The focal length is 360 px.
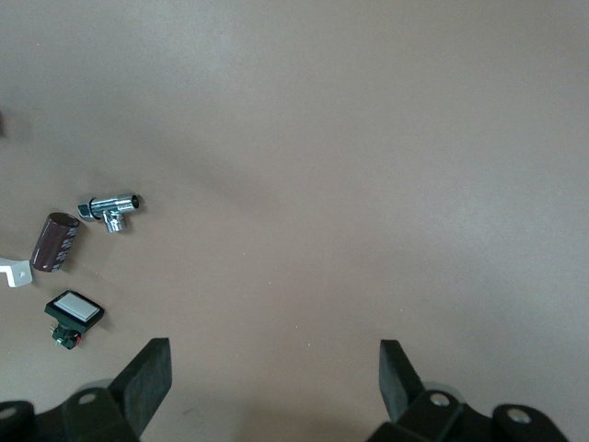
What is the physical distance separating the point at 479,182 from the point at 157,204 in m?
0.33

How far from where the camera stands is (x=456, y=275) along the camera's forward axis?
374 millimetres

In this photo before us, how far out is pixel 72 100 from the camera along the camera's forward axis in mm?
369

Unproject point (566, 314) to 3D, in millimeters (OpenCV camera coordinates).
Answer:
(284, 95, 373)

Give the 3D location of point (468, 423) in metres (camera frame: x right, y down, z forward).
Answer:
(0.048, 0.056, 0.100)

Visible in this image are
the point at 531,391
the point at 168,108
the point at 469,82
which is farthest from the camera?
the point at 531,391

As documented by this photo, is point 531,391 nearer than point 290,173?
No

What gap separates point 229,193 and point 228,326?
5.97 inches

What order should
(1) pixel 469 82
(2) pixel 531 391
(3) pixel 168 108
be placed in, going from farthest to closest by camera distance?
1. (2) pixel 531 391
2. (3) pixel 168 108
3. (1) pixel 469 82

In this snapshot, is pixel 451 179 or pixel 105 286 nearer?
pixel 451 179

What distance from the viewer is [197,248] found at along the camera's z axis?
0.39 metres

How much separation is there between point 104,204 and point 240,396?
0.878ft

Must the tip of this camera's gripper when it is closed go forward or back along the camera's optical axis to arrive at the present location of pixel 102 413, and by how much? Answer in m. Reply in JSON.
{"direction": "back", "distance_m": 0.065}

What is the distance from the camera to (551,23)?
0.32 meters

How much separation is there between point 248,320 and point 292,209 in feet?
0.45

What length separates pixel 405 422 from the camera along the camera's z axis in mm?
93

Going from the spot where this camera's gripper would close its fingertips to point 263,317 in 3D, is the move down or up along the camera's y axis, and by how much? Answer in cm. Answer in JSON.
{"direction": "down", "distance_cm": 4.1}

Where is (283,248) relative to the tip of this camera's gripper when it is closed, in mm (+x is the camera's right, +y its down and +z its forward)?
(-4, -37, 218)

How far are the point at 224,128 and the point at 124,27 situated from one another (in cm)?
13.8

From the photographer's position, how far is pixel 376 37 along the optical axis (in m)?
0.33

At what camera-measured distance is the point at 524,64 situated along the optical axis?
32.8 cm

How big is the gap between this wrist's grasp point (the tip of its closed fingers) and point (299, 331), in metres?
0.24

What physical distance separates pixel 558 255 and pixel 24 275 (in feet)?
1.90

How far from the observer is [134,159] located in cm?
37.6

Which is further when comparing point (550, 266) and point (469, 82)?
point (550, 266)

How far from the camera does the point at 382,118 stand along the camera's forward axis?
0.35 m

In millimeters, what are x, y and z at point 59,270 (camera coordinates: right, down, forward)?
(-275, 52, 409)
